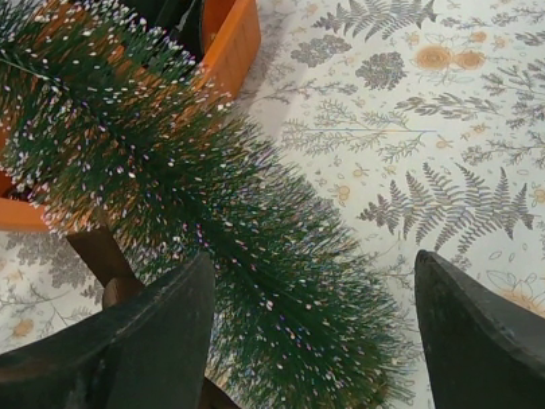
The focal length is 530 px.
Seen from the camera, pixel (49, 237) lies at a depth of 60 centimeters.
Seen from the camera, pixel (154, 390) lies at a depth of 10 centimeters.
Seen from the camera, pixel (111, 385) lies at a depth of 8 centimeters.
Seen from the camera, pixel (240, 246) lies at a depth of 24 centimeters.
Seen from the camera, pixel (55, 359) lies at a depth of 8 centimeters.
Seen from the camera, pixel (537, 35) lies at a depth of 56 centimeters.
